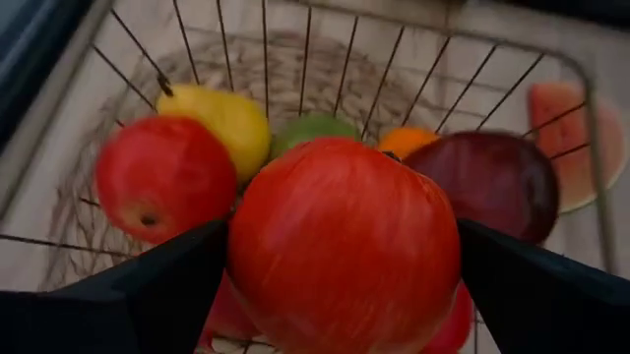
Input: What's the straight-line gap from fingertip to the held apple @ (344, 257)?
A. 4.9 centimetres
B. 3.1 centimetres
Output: B
